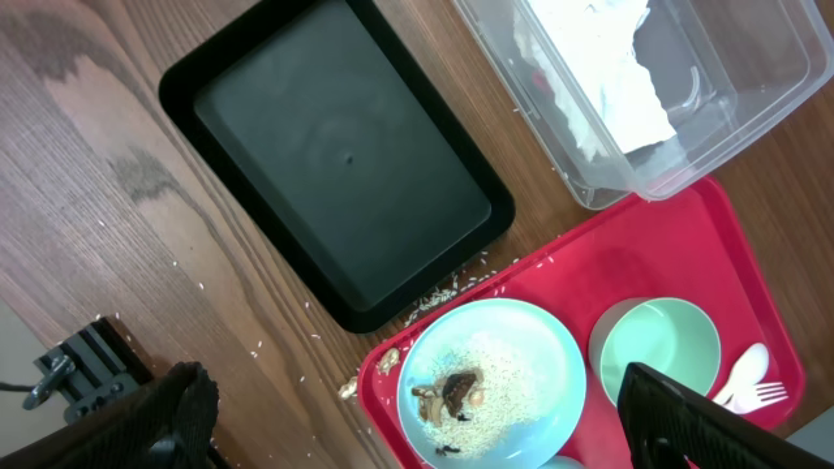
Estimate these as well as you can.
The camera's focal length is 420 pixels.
Considering only the image's vertical axis, the way the red tray @ x=658, y=248 lies from the black tray @ x=305, y=106 is down.
The light blue plate @ x=516, y=321 lies, in relation to the black tray @ x=305, y=106, on the right side of it in the image.
To place the red tray @ x=658, y=248 at the light blue plate @ x=516, y=321, the robot would have to move it horizontally to the left in the image.
In image terms, the vertical direction the light blue plate @ x=516, y=321 must move to reach the red tray @ x=658, y=248 is up.
